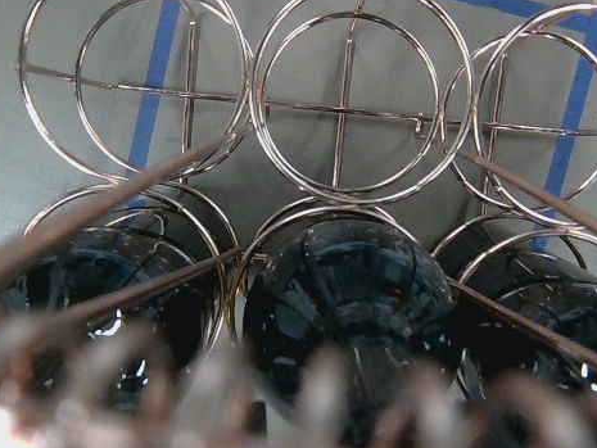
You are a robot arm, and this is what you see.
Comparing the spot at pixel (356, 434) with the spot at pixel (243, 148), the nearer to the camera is the spot at pixel (356, 434).
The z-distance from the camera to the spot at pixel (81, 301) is 19 centimeters.
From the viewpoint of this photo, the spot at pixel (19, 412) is 12 centimeters away.
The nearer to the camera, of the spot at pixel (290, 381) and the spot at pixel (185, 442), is the spot at pixel (185, 442).
